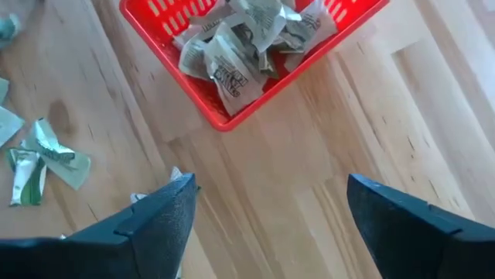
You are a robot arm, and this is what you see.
* **sideways and up-down gripper shift to the red basket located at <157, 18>:** Left 8 cm, up 8 cm
* **the packet located at <28, 166> lateral offset from the fingertips:** Left 19 cm
